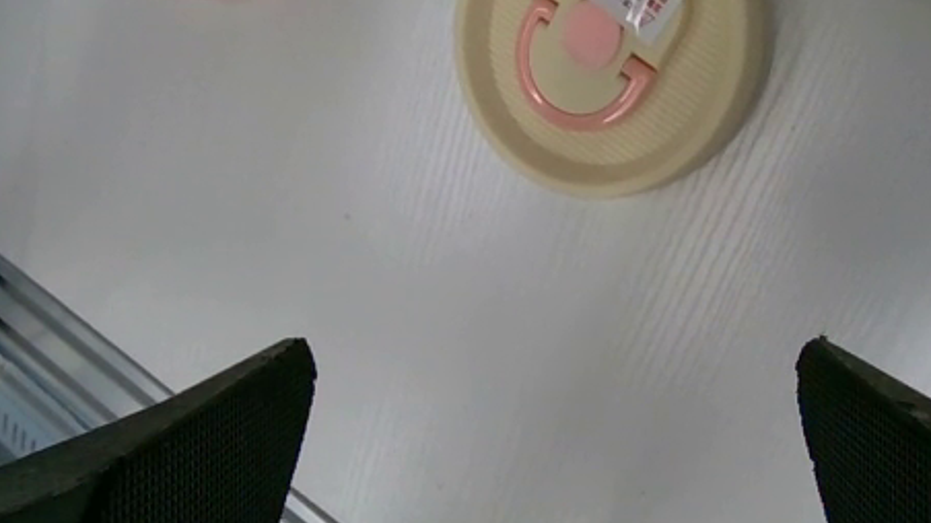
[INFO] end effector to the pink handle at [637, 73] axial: 5.7 inches
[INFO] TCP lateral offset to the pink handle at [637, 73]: 1.1 inches right
